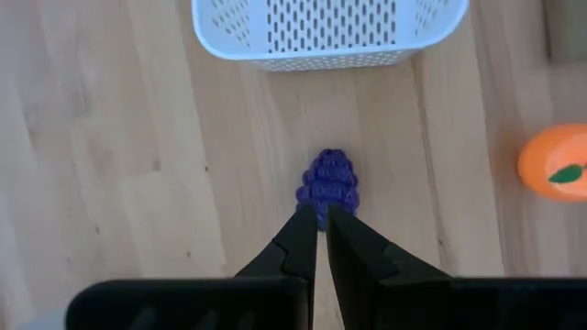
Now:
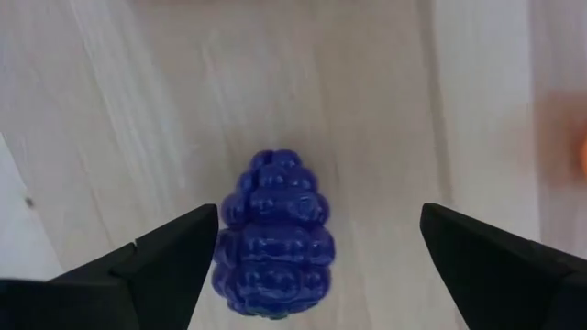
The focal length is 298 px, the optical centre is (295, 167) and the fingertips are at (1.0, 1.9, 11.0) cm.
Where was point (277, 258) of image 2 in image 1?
[329, 195]
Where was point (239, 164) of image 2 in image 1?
[313, 154]
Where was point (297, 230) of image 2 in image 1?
[340, 186]
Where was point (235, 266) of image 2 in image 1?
[308, 199]
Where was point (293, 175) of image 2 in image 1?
[340, 161]
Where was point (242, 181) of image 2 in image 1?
[314, 162]
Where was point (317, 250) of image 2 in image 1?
[350, 197]
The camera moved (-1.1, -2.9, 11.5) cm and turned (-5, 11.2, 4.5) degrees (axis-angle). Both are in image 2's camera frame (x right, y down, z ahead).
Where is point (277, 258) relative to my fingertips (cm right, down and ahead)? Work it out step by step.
Same point in image 1: (329, 195)
Lens distortion: small
Corrected for the turn = (329, 195) rotated by (5, -11.2, -4.5) degrees = (272, 168)
Parallax in y = 168 − 258 = -90 px
Pixels from centre = 168 − 167 = 1 px
Depth = (focal length × move down − pixels from centre × move ahead) ÷ parallax = (298 × (-2.9) − 1 × 11.5) ÷ (-90) = (-864.2 − 11.5) ÷ (-90) = -875.7 ÷ (-90) = 9.7 cm
Right of the camera = (x − centre x) × depth ÷ focal length = (277 − 295) × 9.7 ÷ 298 = -0.6 cm
Down from the camera = (y − centre y) × depth ÷ focal length = (258 − 167) × 9.7 ÷ 298 = 3.0 cm
From the fingertips = (right, down, depth) − fingertips = (-0.6, 3.0, 9.7) − (1.0, 1.9, 11.0) = (-1.6, 1.1, -1.3) cm
If I closed now, would that point be between the fingertips? yes
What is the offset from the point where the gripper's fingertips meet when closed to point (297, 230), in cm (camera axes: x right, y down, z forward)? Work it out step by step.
Same point in image 1: (340, 186)
Lens distortion: small
Corrected for the turn = (340, 186) rotated by (5, -11.2, -4.5) degrees = (282, 159)
Parallax in y = 159 − 230 = -71 px
Pixels from centre = 159 − 167 = -8 px
Depth = (focal length × move down − pixels from centre × move ahead) ÷ parallax = (298 × (-2.9) − (-8) × 11.5) ÷ (-71) = (-864.2 − (-92)) ÷ (-71) = -772.2 ÷ (-71) = 10.9 cm
Right of the camera = (x − centre x) × depth ÷ focal length = (297 − 295) × 10.9 ÷ 298 = 0.1 cm
Down from the camera = (y − centre y) × depth ÷ focal length = (230 − 167) × 10.9 ÷ 298 = 2.3 cm
From the fingertips = (right, down, depth) − fingertips = (0.1, 2.3, 10.9) − (1.0, 1.9, 11.0) = (-0.9, 0.4, -0.1) cm
If I closed now, would that point be between the fingertips? yes
